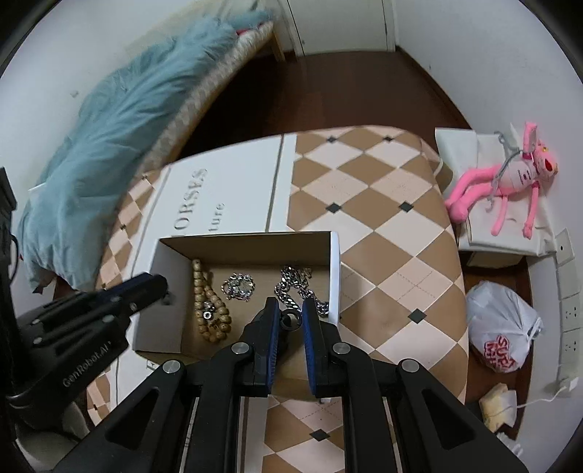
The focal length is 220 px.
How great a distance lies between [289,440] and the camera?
15.3cm

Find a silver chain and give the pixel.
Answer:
(299, 282)

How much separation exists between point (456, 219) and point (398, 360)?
379mm

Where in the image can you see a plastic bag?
(503, 338)

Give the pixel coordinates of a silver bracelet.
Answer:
(239, 286)

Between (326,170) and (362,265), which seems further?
(326,170)

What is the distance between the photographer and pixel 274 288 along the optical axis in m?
0.220

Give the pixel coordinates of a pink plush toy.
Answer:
(510, 178)

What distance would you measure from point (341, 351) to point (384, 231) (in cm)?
17.2

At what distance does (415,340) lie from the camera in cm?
16.6

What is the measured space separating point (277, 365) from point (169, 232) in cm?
23.5

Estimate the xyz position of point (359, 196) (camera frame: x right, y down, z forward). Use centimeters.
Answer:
(7.9, -5.8, 24.1)

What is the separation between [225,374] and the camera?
63 mm

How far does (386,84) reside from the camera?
3.345ft

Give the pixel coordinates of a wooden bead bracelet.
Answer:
(206, 302)

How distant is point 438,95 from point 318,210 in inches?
52.79

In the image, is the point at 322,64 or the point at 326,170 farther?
the point at 322,64

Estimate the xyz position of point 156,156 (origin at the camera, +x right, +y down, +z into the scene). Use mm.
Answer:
(-335, -229, 458)

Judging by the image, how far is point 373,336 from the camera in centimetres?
18.0

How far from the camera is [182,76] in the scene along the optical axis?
18.60 inches

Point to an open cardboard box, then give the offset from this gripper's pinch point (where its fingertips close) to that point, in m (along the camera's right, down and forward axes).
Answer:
[334,277], offset (0.027, -0.018, 0.012)

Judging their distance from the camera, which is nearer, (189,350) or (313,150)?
(189,350)

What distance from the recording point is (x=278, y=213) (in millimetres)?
258
